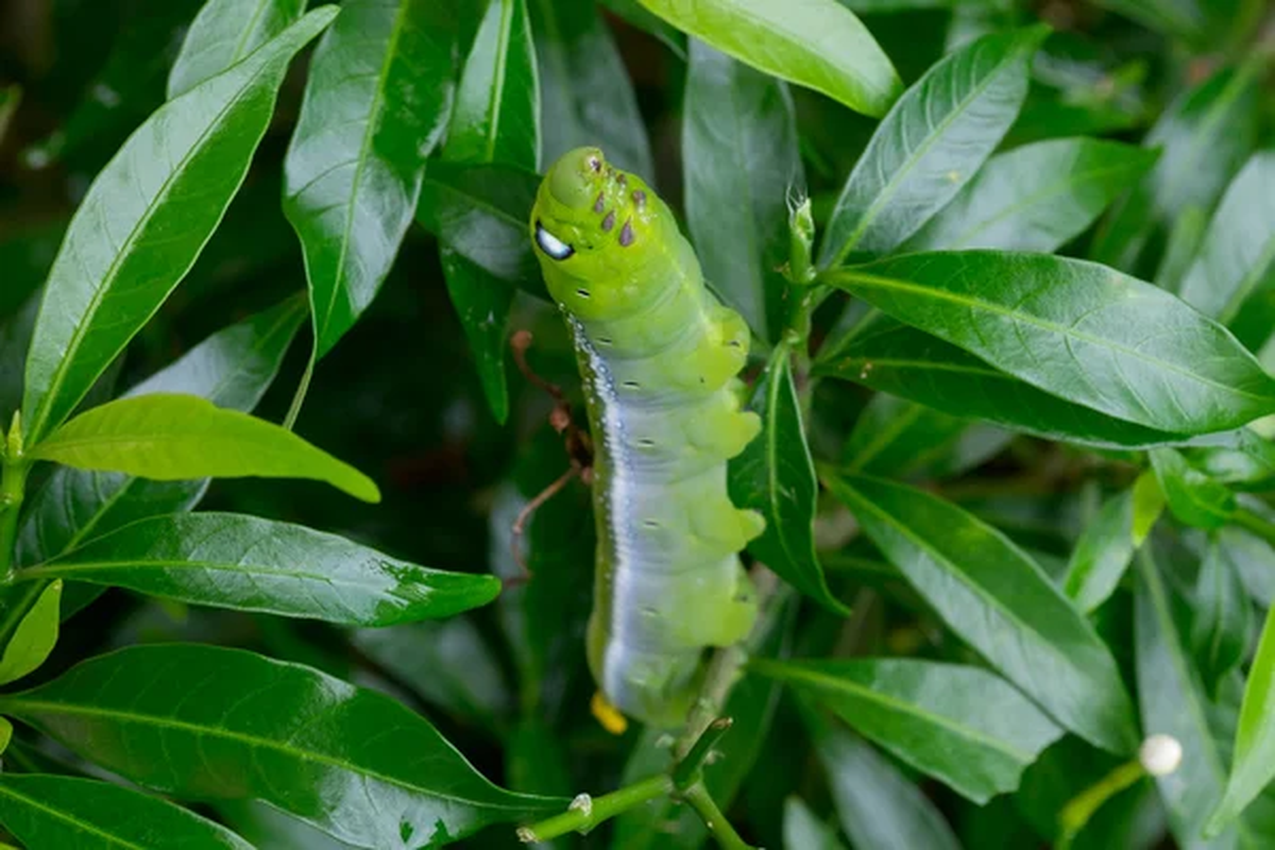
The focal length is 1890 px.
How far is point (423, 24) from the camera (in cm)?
27.3
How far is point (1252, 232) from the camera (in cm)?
30.0
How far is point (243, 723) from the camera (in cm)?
24.6
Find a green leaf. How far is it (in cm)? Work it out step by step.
Pixel: (268, 570)
Endpoints: (22, 570), (494, 596)
Size in pixels = sqrt((494 - 22)^2 + (596 - 570)^2) = 473 px
Real size ≈ 6.0 cm
Depth = focal length * real size / size in pixels = 1890 * 6.0 / 473 = 24.0 cm
